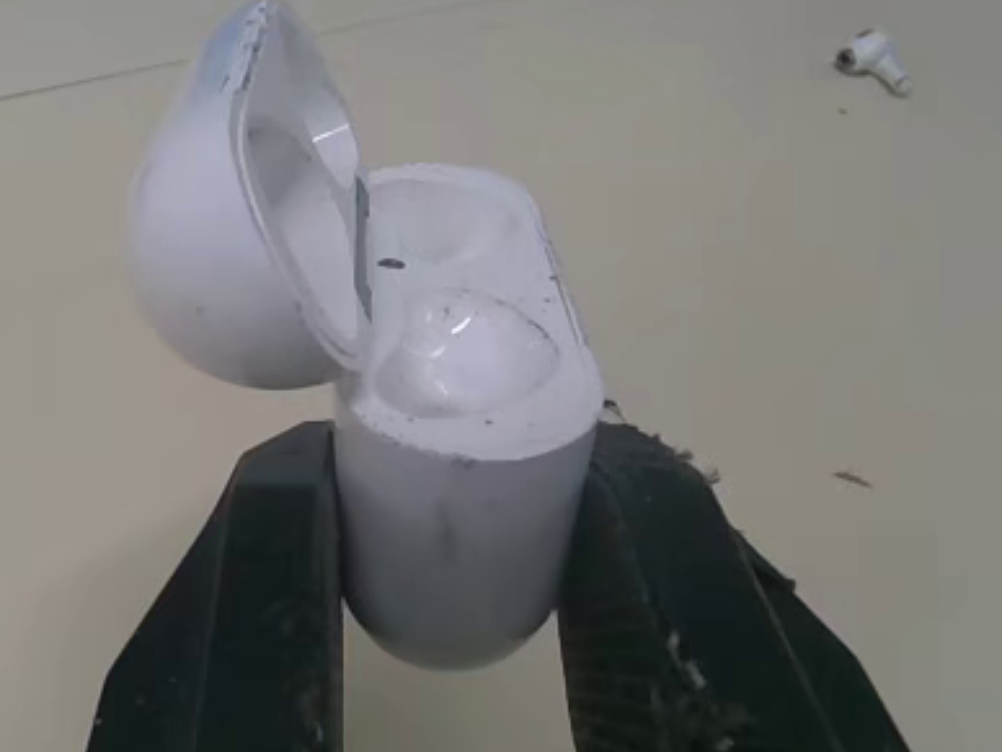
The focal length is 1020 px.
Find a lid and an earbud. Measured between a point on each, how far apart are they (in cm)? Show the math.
Lid: pixel (249, 195), depth ≈ 7.1 cm
Earbud: pixel (869, 52), depth ≈ 34.9 cm
Difference across the image ≈ 20.9 cm
Depth difference = 34.9 - 7.1 = 27.8 cm
Straight-line distance = sqrt(difference across the image^2 + depth difference^2) = sqrt(20.9^2 + 27.8^2) = 34.8 cm
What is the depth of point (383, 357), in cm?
7.7
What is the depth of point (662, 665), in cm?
6.4
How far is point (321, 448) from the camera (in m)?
0.09
